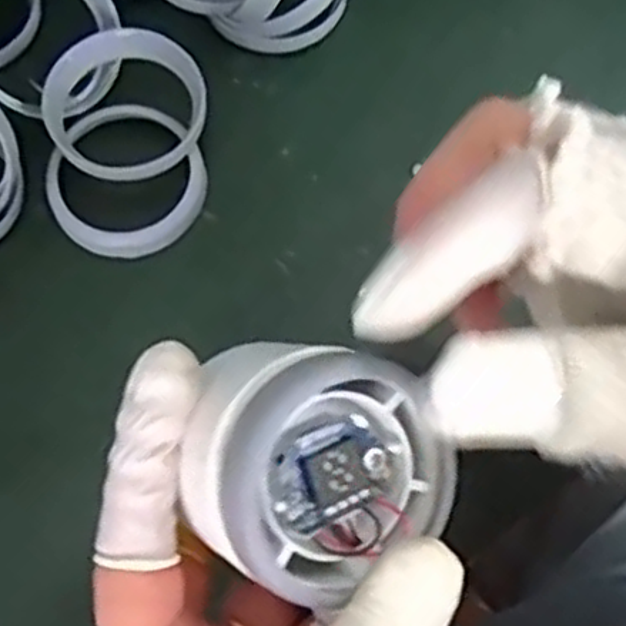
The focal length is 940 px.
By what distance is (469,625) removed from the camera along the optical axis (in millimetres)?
436

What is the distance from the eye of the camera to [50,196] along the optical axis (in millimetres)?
348

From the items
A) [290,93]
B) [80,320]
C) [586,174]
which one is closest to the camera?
[586,174]

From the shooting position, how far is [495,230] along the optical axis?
0.203 m

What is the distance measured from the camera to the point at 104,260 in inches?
13.66

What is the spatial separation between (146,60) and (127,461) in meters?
0.197

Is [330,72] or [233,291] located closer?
[233,291]

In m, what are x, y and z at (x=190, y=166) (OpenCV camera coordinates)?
(-0.046, -0.055, 0.356)

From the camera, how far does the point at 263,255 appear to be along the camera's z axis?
35.1cm

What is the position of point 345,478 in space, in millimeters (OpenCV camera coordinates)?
(8, 38, 218)

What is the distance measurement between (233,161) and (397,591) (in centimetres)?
20.5

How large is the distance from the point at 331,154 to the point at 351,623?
0.695 ft

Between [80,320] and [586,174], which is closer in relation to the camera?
[586,174]

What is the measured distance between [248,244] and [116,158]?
0.059m

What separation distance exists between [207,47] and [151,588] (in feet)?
0.759

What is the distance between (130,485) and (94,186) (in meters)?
0.162

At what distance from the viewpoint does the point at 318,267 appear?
0.347m

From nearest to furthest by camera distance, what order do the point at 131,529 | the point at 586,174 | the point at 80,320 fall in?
the point at 586,174 → the point at 131,529 → the point at 80,320

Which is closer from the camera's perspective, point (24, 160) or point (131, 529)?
point (131, 529)

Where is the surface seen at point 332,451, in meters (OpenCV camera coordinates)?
(0.005, 0.032, 0.217)

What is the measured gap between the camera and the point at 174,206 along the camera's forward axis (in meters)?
0.354

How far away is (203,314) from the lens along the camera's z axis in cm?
34.1

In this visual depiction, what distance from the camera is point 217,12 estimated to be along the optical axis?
1.203 feet
